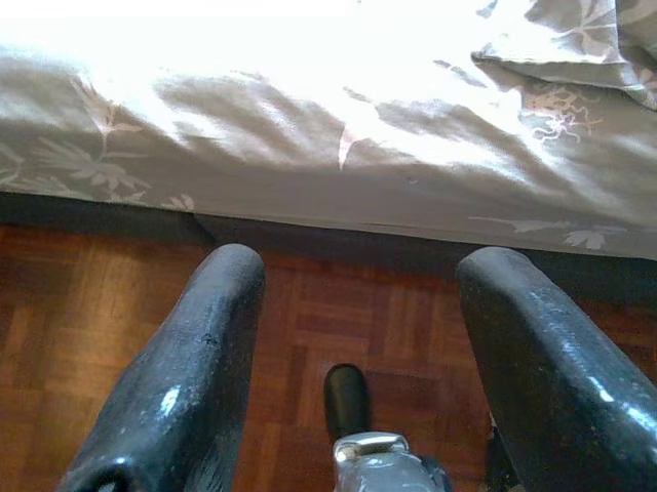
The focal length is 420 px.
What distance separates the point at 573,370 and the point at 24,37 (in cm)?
39.3

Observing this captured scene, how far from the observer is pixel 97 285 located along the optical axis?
2.386 ft

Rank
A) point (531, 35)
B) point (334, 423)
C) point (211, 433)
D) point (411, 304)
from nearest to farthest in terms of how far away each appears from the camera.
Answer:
1. point (211, 433)
2. point (531, 35)
3. point (334, 423)
4. point (411, 304)

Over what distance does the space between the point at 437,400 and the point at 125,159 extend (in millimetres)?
598

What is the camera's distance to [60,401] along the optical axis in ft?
2.293

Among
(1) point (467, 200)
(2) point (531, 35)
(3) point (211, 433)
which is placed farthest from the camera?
(1) point (467, 200)

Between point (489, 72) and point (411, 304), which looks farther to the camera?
point (411, 304)

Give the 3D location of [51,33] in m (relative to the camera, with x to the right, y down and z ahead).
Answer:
(-0.202, -0.153, 0.306)

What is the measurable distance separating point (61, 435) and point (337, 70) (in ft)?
2.403

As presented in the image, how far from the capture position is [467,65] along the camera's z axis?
11.80 inches

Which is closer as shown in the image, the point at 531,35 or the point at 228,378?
the point at 228,378

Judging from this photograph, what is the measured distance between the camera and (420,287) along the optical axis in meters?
0.732

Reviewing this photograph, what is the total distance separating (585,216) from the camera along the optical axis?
0.346 metres

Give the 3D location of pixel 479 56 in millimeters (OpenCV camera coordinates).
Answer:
(103, -131, 295)

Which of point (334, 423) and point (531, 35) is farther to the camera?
point (334, 423)

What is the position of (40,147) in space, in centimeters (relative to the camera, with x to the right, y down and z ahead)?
(-24.1, -8.1, 35.0)

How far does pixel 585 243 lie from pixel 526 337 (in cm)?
41.5

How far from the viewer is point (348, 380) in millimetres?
677

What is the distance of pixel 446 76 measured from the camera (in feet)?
0.988

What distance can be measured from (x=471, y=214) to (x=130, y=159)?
0.292 metres

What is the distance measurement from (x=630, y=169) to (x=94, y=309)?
0.764 meters

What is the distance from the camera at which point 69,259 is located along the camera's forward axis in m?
0.733

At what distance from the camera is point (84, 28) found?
30.5 cm
